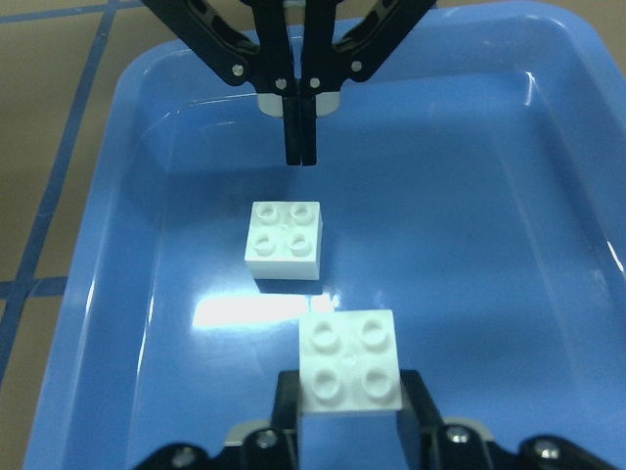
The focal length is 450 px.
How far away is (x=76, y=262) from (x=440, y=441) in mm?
166

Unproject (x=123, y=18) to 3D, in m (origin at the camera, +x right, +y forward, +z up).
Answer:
(-0.150, 0.347, 0.165)

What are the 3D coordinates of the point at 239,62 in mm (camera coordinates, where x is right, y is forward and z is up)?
(-30, 172, 65)

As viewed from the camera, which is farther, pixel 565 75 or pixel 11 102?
pixel 11 102

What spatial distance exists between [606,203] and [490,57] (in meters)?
0.113

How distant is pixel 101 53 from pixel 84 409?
0.260 meters

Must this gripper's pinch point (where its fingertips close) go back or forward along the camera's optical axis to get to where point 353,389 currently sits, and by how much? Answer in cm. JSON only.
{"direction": "back", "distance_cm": 1.9}

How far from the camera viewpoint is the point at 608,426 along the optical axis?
170 mm

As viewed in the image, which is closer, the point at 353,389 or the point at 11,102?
the point at 353,389

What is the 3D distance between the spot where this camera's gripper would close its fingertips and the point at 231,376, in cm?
5.9

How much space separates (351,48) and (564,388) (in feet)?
0.518

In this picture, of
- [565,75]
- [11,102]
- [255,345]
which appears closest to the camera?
[255,345]

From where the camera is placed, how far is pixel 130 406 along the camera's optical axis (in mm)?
190

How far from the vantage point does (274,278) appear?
0.213 metres

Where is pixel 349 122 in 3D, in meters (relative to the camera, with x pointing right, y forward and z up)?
(0.018, 0.264, 0.063)

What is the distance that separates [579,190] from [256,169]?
167 millimetres

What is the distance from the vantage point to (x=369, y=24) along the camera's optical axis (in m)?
0.175

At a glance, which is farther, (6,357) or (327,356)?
(6,357)

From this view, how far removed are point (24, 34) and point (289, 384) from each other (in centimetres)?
36.3

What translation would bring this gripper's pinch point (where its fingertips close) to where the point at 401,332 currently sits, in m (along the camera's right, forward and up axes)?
(0.025, 0.037, 0.016)

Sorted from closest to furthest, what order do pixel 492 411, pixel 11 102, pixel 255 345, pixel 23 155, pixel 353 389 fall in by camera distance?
pixel 353 389 < pixel 492 411 < pixel 255 345 < pixel 23 155 < pixel 11 102

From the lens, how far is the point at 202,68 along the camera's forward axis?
270 millimetres

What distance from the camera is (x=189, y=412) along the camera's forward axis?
0.188m

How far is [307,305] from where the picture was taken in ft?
0.681

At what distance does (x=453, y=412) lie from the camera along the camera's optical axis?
17.8 cm

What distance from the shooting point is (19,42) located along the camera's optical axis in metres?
0.344

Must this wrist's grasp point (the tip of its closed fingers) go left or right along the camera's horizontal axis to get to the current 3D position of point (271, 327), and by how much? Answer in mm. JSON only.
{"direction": "left", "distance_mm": 32}
